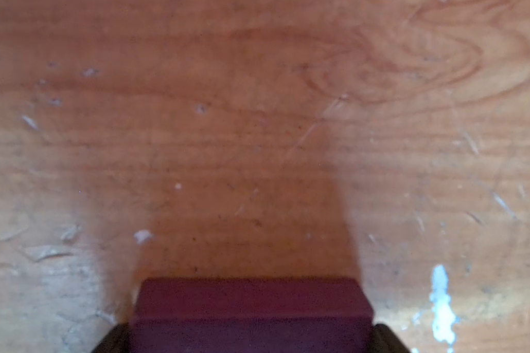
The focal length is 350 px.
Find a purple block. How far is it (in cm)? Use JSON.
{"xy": [248, 342], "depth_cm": 8.3}
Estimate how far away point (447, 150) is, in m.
0.09
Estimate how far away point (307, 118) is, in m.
0.09
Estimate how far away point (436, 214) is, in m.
0.10
